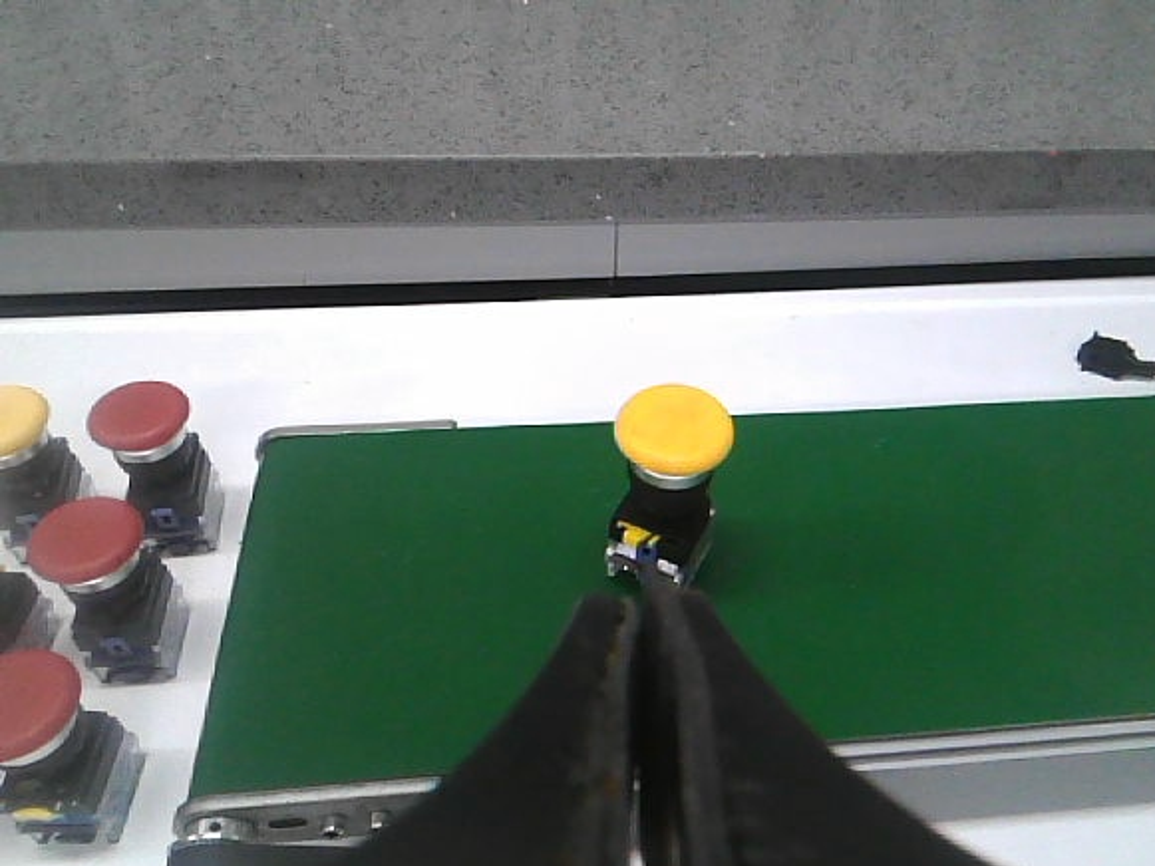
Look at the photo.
Seen from the camera, the red button at column 140, row 416 lies at a depth of 39 cm.
A grasp on the yellow button at column 672, row 428 requires a jaw opening of about 4 cm.
The straight-line distance between the yellow button at column 672, row 428 and the small black plug at column 1102, row 356 is 35 cm.
